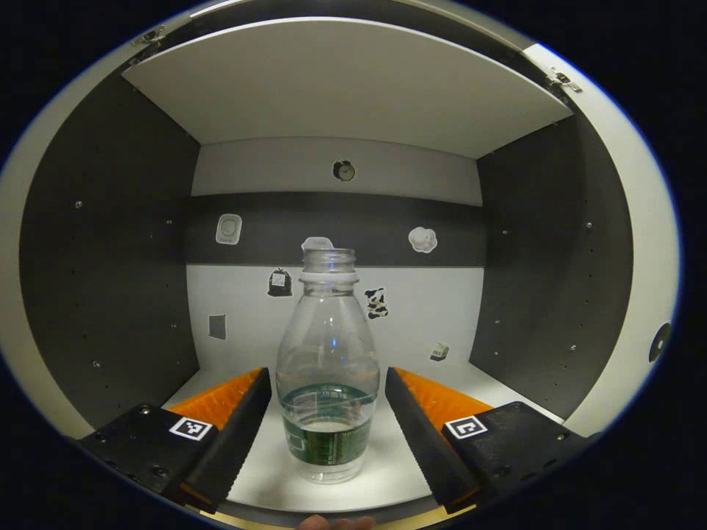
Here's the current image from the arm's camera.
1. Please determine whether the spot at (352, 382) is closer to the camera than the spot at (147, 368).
Yep
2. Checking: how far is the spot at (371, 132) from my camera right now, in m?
0.304m
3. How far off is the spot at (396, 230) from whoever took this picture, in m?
0.339m
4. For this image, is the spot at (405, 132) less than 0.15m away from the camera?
Nope
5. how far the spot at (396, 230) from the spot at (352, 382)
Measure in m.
0.267m
